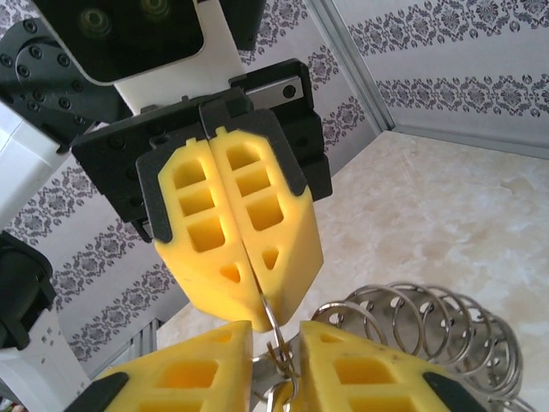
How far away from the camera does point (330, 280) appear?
1.817 feet

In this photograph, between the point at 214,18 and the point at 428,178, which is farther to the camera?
the point at 428,178

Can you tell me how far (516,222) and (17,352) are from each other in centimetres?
58.0

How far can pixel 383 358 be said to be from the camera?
69 mm

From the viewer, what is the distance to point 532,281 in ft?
1.207

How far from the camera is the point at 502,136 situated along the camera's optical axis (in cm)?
56.2

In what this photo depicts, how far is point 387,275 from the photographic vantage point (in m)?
0.492

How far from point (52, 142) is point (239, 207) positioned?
168mm

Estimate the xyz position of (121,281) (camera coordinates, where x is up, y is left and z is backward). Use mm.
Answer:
(-160, 343, -750)

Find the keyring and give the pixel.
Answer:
(284, 357)

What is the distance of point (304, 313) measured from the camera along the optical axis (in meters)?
0.535

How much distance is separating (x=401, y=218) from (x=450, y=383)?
530mm

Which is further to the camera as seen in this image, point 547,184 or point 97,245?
point 97,245

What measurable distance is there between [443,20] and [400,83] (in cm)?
19.2

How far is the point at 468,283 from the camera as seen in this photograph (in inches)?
16.13

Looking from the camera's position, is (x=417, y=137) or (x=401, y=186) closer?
(x=401, y=186)

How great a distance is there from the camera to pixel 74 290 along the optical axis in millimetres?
721

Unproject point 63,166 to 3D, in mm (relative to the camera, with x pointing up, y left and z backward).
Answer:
(83, 406, -641)
